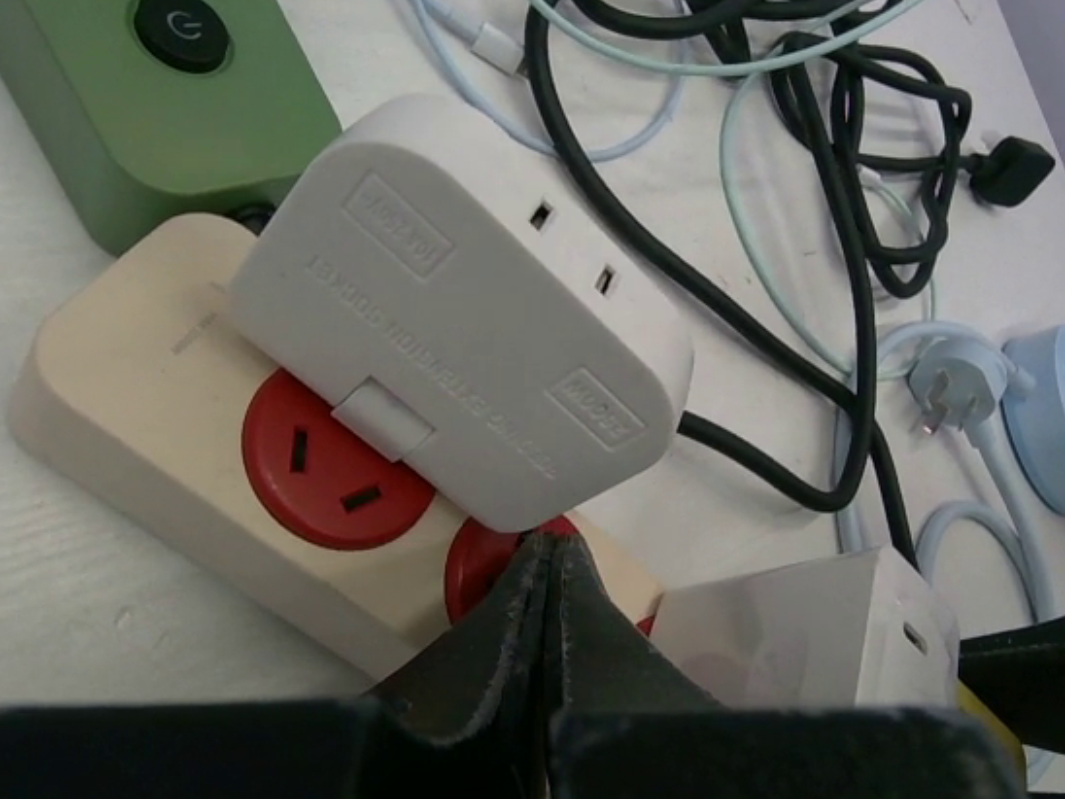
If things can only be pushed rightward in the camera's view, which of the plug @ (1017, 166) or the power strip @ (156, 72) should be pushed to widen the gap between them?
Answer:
the plug
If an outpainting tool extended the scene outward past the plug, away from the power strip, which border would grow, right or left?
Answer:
right
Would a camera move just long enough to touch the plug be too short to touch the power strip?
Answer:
no
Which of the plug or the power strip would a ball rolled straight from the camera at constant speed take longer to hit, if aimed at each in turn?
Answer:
the plug
